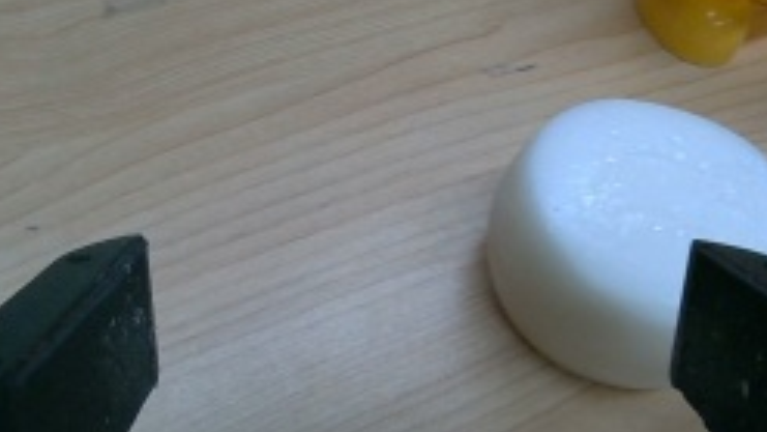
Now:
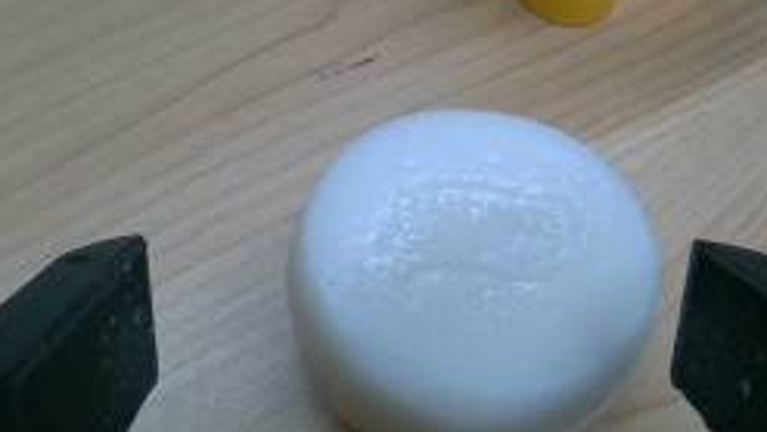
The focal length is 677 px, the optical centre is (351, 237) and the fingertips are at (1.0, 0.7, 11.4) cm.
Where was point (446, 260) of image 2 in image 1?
[646, 206]
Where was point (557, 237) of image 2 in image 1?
[730, 202]
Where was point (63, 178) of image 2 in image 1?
[275, 123]
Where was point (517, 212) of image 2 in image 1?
[698, 180]
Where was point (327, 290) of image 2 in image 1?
[552, 214]
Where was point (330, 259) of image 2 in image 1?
[553, 192]
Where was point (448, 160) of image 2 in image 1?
[643, 134]
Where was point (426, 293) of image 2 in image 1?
[632, 227]
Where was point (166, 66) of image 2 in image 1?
[358, 47]
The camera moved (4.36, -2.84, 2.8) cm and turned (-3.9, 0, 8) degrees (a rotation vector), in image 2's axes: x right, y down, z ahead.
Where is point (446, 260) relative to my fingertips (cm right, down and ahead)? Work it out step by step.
Match in image 1: (646, 206)
Lens distortion: small
Without the rotation = (646, 206) rotated by (3.9, 0, -8) degrees = (638, 119)
Parallax in x = 638 − 446 = 192 px
Pixels from centre = 638 − 351 = 287 px
Depth = (focal length × move right − pixels from centre × move ahead) ÷ parallax = (677 × 4.36 − 287 × 2.8) ÷ 192 = (2951.72 − 803.6) ÷ 192 = 2148.12 ÷ 192 = 11.2 cm
Right of the camera = (x − centre x) × depth ÷ focal length = (446 − 351) × 11.2 ÷ 677 = 1.6 cm
Down from the camera = (y − centre y) × depth ÷ focal length = (260 − 237) × 11.2 ÷ 677 = 0.4 cm
Offset = (right, down, depth) − fingertips = (1.6, 0.4, 11.2) − (1.0, 0.7, 11.4) = (0.6, -0.3, -0.2) cm
Is that point where the fingertips would close? yes
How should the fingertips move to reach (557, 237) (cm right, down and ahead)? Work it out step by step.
Match in image 1: (730, 202)
Lens distortion: small
Without the rotation = (730, 202) rotated by (3.9, 0, -8) degrees = (721, 103)
Parallax in x = 721 − 557 = 164 px
Pixels from centre = 721 − 351 = 370 px
Depth = (focal length × move right − pixels from centre × move ahead) ÷ parallax = (677 × 4.36 − 370 × 2.8) ÷ 164 = (2951.72 − 1036) ÷ 164 = 1915.72 ÷ 164 = 11.7 cm
Right of the camera = (x − centre x) × depth ÷ focal length = (557 − 351) × 11.7 ÷ 677 = 3.6 cm
Down from the camera = (y − centre y) × depth ÷ focal length = (237 − 237) × 11.7 ÷ 677 = 0.0 cm
Offset = (right, down, depth) − fingertips = (3.6, 0.0, 11.7) − (1.0, 0.7, 11.4) = (2.6, -0.7, 0.3) cm
Is that point where the fingertips would close? maybe
